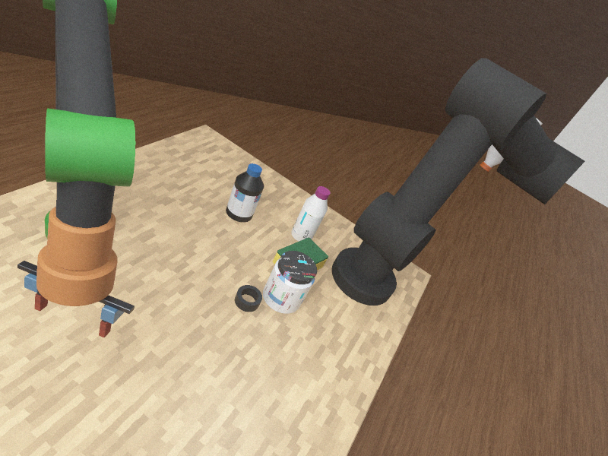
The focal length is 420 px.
Query: I'm wondering how far the jar at pixel column 289, row 282 is from the bottle at pixel column 311, row 214. I need it in inches. Answer in a sentence.
Result: My estimate is 9in.
Query: I'm wondering how far the spot at pixel column 514, row 449 is from the spot at pixel column 243, row 198. I need it in inches. Answer in a sentence.
Result: My estimate is 66in.
Query: I'm wondering how far the spot at pixel column 492, row 281 is from the spot at pixel column 74, row 287. I need it in inches. Answer in a sentence.
Result: My estimate is 105in.
